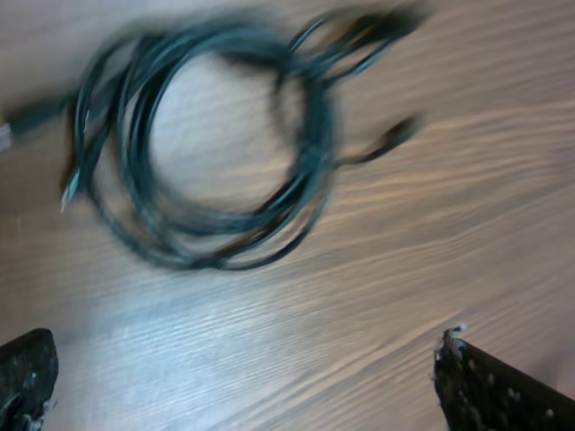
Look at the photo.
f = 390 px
Question: how far away is the point at (199,366) from the camera in this shot
(1) 25.9 centimetres
(2) 6.2 centimetres
(3) 12.7 centimetres
Answer: (1)

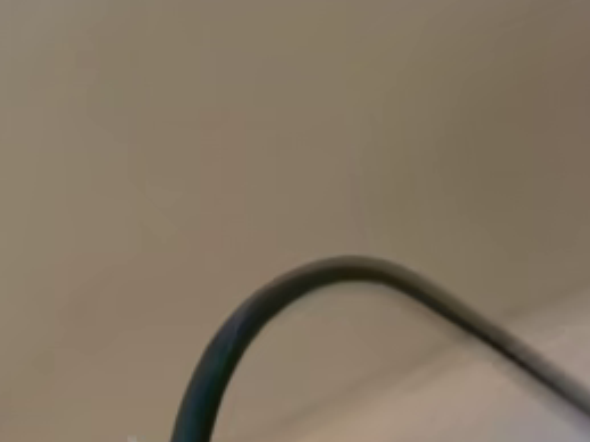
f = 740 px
Question: how far away is the point at (101,404) from the camera in this shot
(1) 236.0 centimetres
(2) 112.6 centimetres
(3) 53.7 centimetres
Answer: (3)

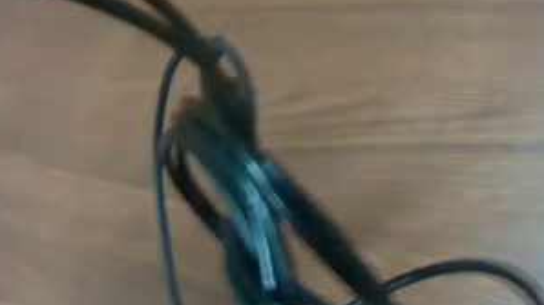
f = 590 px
Question: how far away is the point at (95,103) from the camera in this shot
(1) 72.6 centimetres
(2) 127.7 centimetres
Answer: (1)

